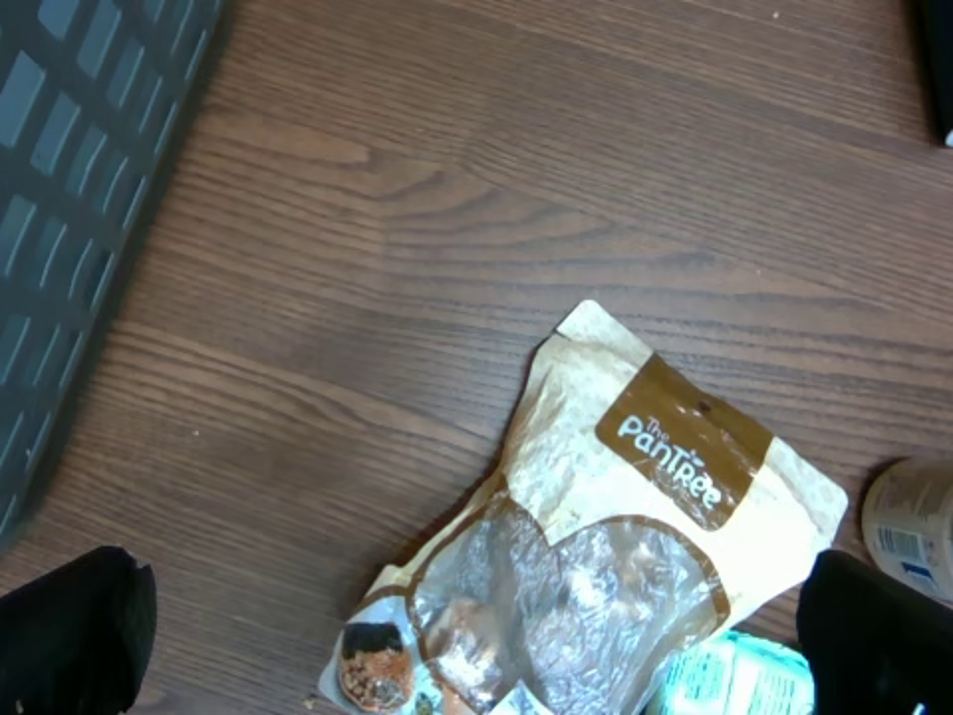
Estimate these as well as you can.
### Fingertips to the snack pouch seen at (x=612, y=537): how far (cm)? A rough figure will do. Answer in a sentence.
From the fingertips, the distance to the snack pouch seen at (x=612, y=537) comes to 20 cm.

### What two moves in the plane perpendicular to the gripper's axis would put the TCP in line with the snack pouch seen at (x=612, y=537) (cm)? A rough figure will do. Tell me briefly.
You'd move 7 cm right and 12 cm down.

